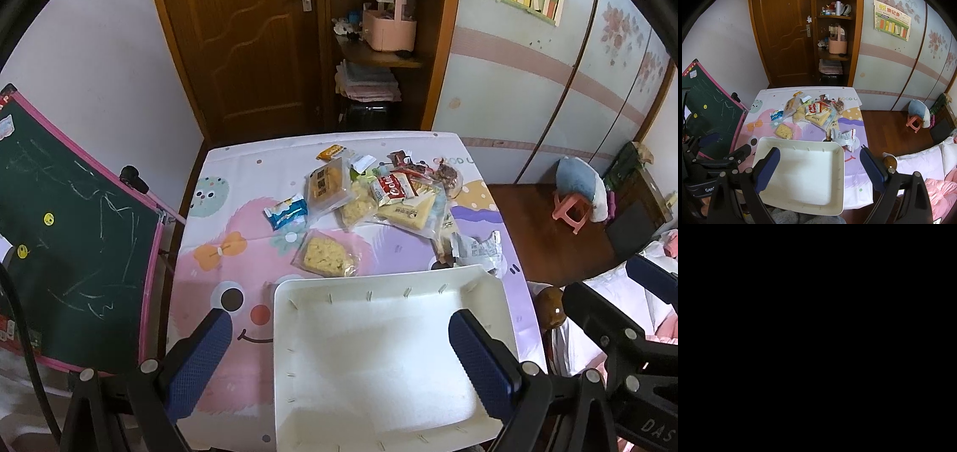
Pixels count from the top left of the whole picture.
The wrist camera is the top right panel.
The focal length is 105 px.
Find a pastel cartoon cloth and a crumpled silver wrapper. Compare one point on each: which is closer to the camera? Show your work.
Pastel cartoon cloth: at (859, 132), depth ≈ 45.4 cm
Crumpled silver wrapper: at (844, 137), depth ≈ 38.4 cm
Comparison: 38.4 < 45.4
Answer: crumpled silver wrapper
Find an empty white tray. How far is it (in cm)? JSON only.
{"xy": [802, 173], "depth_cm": 35.7}
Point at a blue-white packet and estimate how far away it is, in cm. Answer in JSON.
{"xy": [776, 115], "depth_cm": 50.6}
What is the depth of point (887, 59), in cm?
74.0
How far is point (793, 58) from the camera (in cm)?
137.5
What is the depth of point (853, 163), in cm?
37.3
